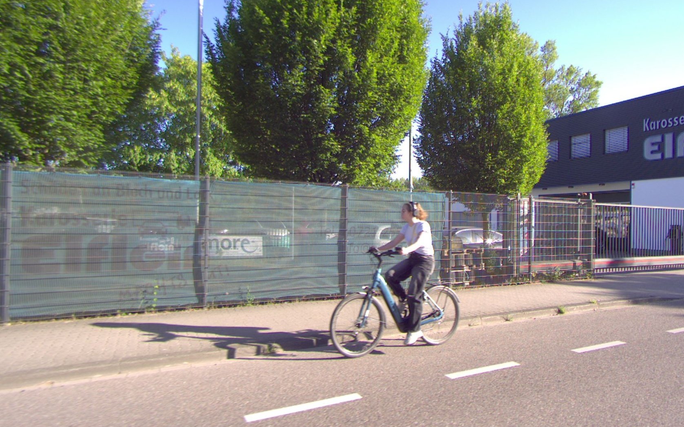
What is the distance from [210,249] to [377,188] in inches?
130

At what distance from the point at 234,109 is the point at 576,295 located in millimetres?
7601

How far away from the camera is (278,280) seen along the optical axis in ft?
23.5

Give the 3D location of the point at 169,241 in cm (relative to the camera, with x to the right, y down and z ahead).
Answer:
(-270, 43, 642)

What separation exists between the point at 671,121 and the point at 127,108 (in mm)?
24145

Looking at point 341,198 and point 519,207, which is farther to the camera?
point 519,207

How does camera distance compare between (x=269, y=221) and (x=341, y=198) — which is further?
(x=341, y=198)

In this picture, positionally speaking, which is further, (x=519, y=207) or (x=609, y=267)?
(x=609, y=267)

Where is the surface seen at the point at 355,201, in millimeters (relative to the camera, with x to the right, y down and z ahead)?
(256, -221, 7770)

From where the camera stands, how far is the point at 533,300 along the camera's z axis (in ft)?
24.6

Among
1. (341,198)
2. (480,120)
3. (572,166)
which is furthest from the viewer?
(572,166)

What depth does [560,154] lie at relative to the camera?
25.4 metres

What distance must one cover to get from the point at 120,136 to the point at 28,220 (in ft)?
7.31

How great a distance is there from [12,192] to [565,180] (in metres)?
27.2

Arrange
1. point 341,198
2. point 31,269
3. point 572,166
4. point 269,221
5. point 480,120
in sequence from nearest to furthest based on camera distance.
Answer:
point 31,269
point 269,221
point 341,198
point 480,120
point 572,166

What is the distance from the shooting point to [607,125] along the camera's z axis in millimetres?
22835

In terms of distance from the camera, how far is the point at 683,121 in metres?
19.4

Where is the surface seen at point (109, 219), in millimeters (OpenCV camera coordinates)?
(-3425, 89, 6034)

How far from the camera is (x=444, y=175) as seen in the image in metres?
10.1

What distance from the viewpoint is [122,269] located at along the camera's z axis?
6131 mm

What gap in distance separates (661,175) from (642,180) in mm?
890

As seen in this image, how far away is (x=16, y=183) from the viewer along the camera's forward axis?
5570 mm

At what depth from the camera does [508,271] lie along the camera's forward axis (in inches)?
380
